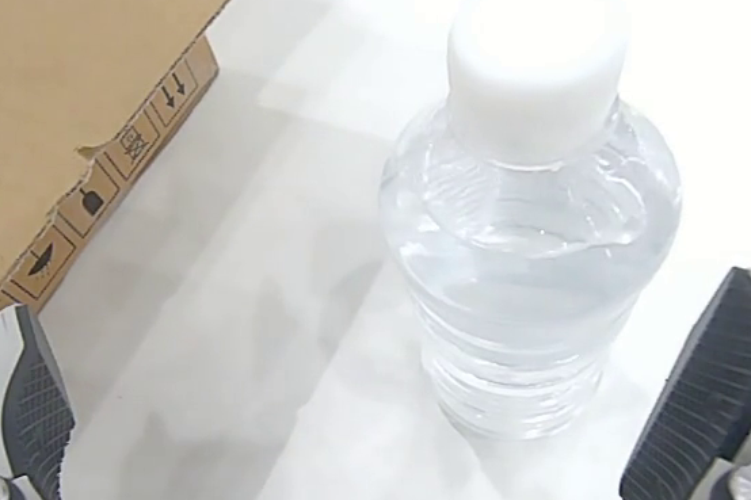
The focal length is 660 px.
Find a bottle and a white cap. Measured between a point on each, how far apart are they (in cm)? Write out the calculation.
Bottle: pixel (530, 201), depth ≈ 12.4 cm
White cap: pixel (537, 42), depth ≈ 10.5 cm
Gap across the image ≈ 2.5 cm
Depth gap = 12.4 - 10.5 = 1.9 cm
Distance = √(gap across the image² + depth gap²) = √(2.5² + 1.9²) = 3.1 cm
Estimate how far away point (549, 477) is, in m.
0.24
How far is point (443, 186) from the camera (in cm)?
13.5
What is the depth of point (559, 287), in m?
0.13
